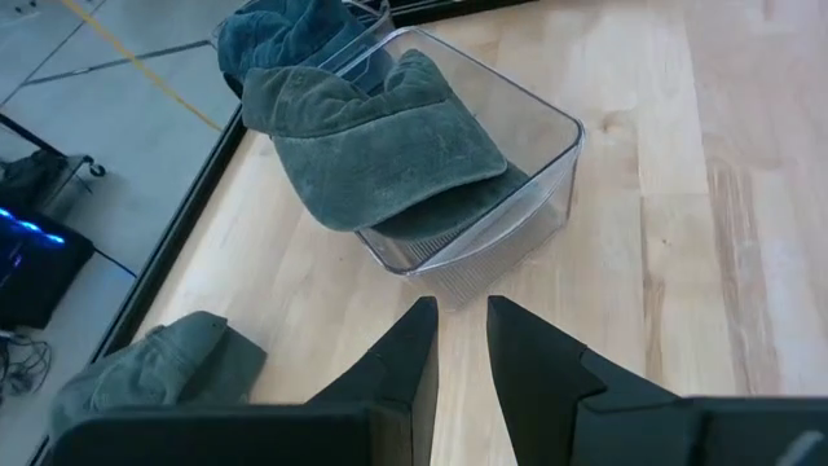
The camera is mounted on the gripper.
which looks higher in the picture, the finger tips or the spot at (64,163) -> the spot at (64,163)
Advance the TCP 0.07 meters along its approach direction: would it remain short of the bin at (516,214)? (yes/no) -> yes
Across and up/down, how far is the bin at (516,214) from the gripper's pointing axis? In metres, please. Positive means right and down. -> (+0.052, +0.022)
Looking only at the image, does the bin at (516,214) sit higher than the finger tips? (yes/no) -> yes
